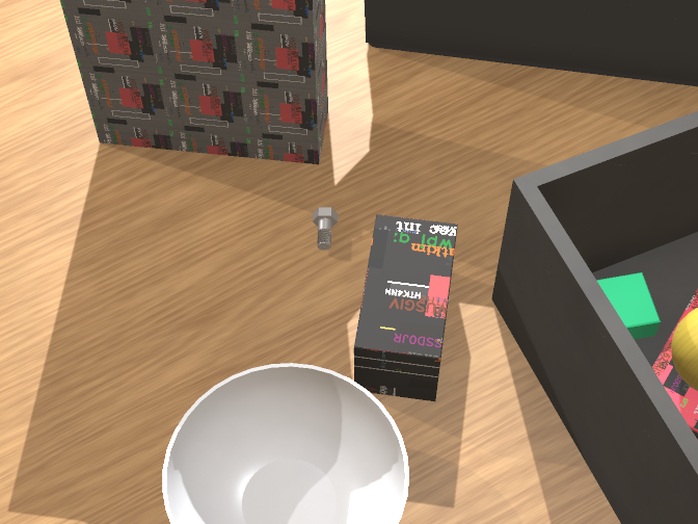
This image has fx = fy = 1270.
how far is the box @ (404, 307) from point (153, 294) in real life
about 226 mm

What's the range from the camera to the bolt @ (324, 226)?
about 1082 mm

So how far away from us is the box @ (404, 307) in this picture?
about 972 mm

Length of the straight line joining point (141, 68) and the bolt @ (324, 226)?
about 201 mm

